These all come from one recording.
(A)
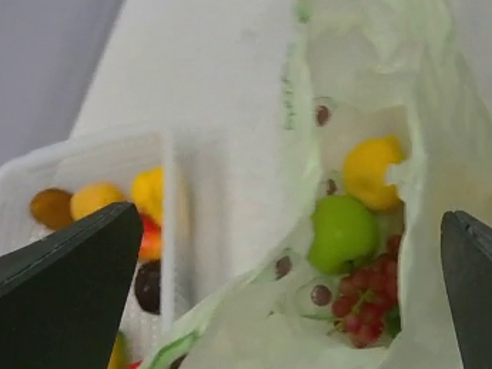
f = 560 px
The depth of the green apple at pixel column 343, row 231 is 54 centimeters.
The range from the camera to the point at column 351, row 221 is 54 centimeters.
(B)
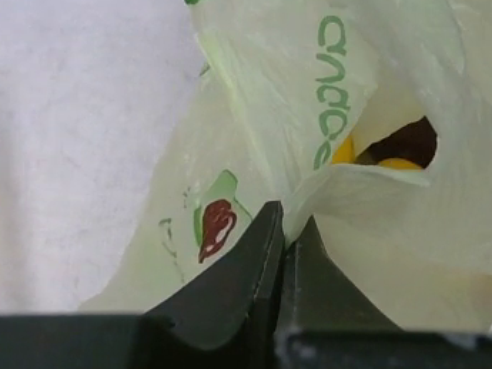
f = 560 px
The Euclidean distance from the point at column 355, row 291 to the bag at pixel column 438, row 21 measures 9 centimeters.
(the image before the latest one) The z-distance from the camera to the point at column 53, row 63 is 84 centimeters.
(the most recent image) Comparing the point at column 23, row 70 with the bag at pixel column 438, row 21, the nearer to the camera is the bag at pixel column 438, row 21.
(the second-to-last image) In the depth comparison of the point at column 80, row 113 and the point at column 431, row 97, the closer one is the point at column 431, row 97.
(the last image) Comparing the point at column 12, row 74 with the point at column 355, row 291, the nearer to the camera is the point at column 355, row 291.
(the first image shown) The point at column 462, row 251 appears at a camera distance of 13 centimeters.
